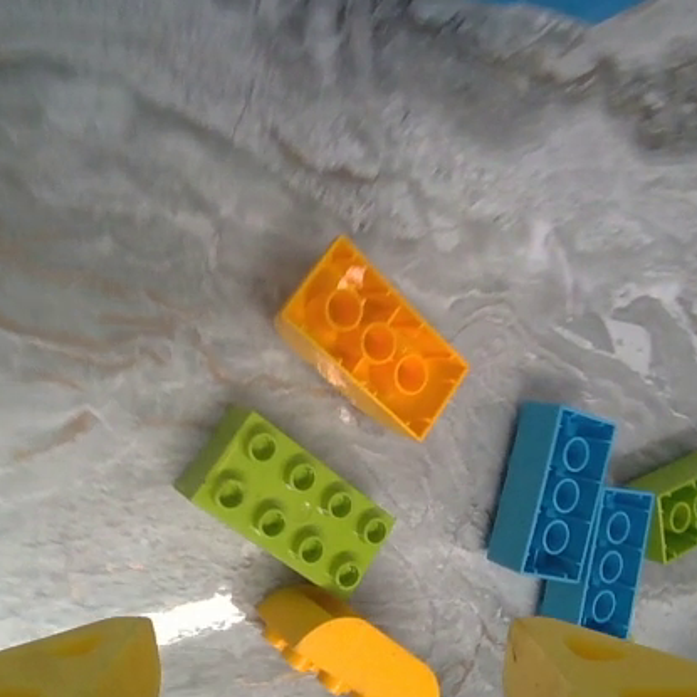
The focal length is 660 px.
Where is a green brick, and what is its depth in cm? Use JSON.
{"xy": [254, 479], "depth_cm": 19.3}
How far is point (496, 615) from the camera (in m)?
0.266
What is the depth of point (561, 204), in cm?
26.3
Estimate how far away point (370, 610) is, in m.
0.239
